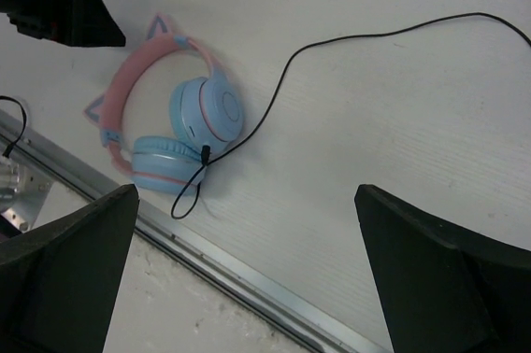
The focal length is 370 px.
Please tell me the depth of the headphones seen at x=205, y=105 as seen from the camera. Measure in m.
~0.37m.
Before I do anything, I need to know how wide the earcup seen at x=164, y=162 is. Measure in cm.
~7cm.
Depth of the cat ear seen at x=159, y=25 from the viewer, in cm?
~47cm.
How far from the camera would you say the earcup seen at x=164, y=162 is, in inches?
~14in.
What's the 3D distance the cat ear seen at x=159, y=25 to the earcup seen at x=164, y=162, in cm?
~20cm.
